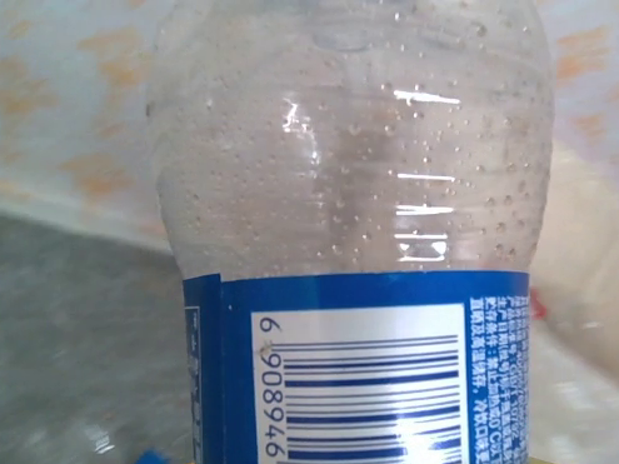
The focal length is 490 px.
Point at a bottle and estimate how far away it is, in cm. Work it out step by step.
Location: (353, 153)
Opposite edges: (185, 300), (528, 300)
Size in pixels = 528 − 185 = 343 px
Physical size ≈ 4.9 cm
Distance from the camera = focal length × physical size / size in pixels = 490 × 4.9 / 343 = 7.0 cm
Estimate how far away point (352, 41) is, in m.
0.07
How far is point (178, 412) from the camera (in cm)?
41.4
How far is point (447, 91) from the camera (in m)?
0.07
